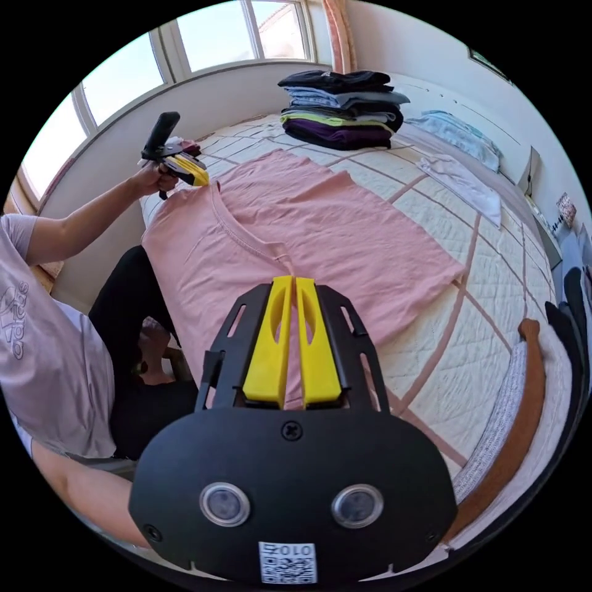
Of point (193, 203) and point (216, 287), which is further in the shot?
point (193, 203)

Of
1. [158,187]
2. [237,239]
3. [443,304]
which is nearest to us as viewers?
[443,304]

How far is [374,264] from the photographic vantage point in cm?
20.6

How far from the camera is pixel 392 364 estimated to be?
15.6 cm

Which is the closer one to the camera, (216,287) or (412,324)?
(412,324)

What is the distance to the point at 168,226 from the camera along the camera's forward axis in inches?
11.55

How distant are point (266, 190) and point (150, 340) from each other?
2.076 ft

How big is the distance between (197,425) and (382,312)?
0.626 ft

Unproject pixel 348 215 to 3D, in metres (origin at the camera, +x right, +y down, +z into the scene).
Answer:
(0.083, -0.137, 0.248)

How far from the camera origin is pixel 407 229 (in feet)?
0.747

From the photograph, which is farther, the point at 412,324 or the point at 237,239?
the point at 237,239

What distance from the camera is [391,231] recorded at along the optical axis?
0.228 metres

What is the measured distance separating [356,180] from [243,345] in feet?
1.238

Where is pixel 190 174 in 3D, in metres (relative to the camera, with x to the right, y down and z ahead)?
(-0.222, -0.268, 0.266)

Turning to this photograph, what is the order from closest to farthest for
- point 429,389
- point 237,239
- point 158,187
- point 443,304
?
point 429,389
point 443,304
point 237,239
point 158,187

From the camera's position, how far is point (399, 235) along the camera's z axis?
0.735 feet

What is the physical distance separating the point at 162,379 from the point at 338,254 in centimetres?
66.2

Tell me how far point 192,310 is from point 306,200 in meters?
0.256

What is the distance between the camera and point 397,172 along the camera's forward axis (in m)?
0.310

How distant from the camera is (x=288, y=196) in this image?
0.916ft

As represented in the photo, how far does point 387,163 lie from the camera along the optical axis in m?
0.332

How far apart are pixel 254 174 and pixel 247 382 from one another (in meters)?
0.436

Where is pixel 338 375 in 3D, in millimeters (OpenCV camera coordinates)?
(18, 30, 66)
